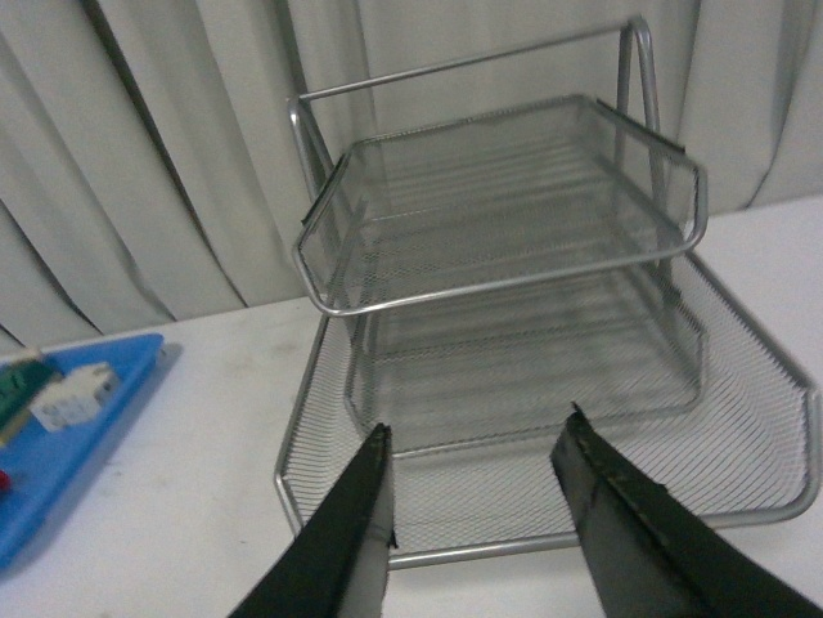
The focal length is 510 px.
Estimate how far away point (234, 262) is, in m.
0.649
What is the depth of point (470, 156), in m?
0.569
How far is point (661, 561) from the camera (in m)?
0.068
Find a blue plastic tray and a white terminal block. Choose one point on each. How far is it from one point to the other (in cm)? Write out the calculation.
Blue plastic tray: pixel (39, 449), depth ~ 53.9 cm
White terminal block: pixel (72, 399), depth ~ 54.0 cm
Offset across the image ~ 6.4 cm
Depth offset = 54.0 - 53.9 = 0.1 cm
Total distance = sqrt(offset across the image**2 + depth offset**2) = sqrt(6.4**2 + 0.1**2) = 6.4 cm
